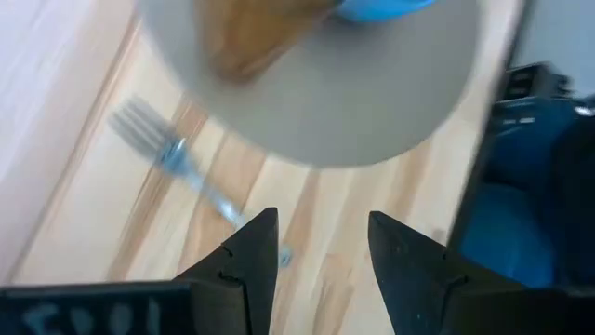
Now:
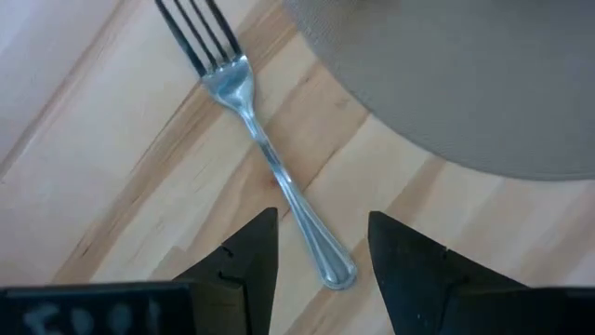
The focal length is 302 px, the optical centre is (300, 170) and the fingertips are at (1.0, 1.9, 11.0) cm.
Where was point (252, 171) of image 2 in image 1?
[204, 212]
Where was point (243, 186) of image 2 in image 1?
[200, 225]
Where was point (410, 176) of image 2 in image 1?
[300, 190]
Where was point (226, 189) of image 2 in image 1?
[189, 231]
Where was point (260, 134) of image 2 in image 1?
[204, 184]
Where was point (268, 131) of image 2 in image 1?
[208, 181]
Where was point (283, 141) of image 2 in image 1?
[219, 185]
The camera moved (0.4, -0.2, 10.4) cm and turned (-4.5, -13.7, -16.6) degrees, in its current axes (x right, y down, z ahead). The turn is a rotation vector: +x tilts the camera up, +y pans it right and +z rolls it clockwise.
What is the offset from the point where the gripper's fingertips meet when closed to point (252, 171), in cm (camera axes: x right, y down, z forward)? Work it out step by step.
Same point in image 1: (204, 212)
Lens distortion: small
Without the rotation = (204, 212) rotated by (4.5, 13.7, 16.6) degrees = (274, 169)
Shift in x = 274 - 252 = 22 px
Pixels from centre = 274 - 300 = -26 px
Depth = (focal length · move right - pixels from centre · move ahead) / shift = (302 · 0.4 - (-26) · 10.4) / 22 = (120.8 - (-270.4)) / 22 = 391.2 / 22 = 17.8 cm
Right of the camera = (x - centre x) · depth / focal length = (252 - 300) · 17.8 / 302 = -2.8 cm
Down from the camera = (y - centre y) · depth / focal length = (171 - 170) · 17.8 / 302 = 0.1 cm
From the fingertips = (right, down, depth) - fingertips = (-2.8, 0.1, 17.8) - (1.0, 1.9, 11.0) = (-3.8, -1.8, 6.8) cm
Would closing now pinch that exact spot? no
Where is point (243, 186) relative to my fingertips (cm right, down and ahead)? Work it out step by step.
Same point in image 1: (200, 225)
Lens distortion: small
Without the rotation = (200, 225) rotated by (4.5, 13.7, 16.6) degrees = (268, 180)
Shift in x = 268 - 243 = 25 px
Pixels from centre = 268 - 300 = -32 px
Depth = (focal length · move right - pixels from centre · move ahead) / shift = (302 · 0.4 - (-32) · 10.4) / 25 = (120.8 - (-332.8)) / 25 = 453.6 / 25 = 18.1 cm
Right of the camera = (x - centre x) · depth / focal length = (243 - 300) · 18.1 / 302 = -3.4 cm
Down from the camera = (y - centre y) · depth / focal length = (186 - 170) · 18.1 / 302 = 1.0 cm
From the fingertips = (right, down, depth) - fingertips = (-3.4, 1.0, 18.1) - (1.0, 1.9, 11.0) = (-4.4, -0.9, 7.1) cm
Would closing now pinch that exact spot? no
